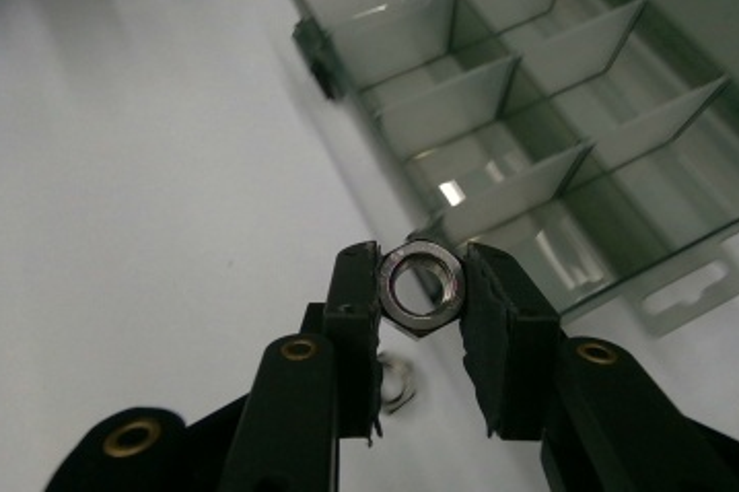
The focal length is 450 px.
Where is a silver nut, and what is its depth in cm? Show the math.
Position in the image: (420, 254)
Edge pixels: (401, 246), (441, 325)
Size in the image = √((441 − 401)² + (325 − 246)²) = 89 px
Actual size ≈ 1.8 cm
Distance = focal length × actual size ÷ size in the image = 450 × 1.8 ÷ 89 = 9.1 cm
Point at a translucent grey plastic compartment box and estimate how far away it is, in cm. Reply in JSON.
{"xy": [589, 153], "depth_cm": 16.9}
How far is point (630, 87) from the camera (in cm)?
21.6
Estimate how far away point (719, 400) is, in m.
0.17
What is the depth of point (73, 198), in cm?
22.2
